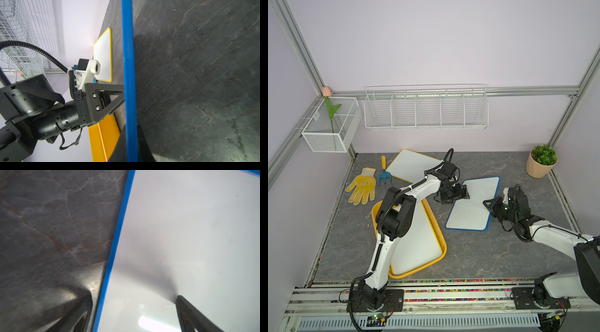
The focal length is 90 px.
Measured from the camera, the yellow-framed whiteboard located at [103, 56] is 0.422 m away.
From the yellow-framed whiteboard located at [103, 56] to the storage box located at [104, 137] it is 0.306 m.
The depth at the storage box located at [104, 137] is 0.272 m.
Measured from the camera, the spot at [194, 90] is 0.128 m away.
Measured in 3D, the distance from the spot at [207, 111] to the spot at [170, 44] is 0.104 m.
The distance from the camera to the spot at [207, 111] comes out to 0.117 m.
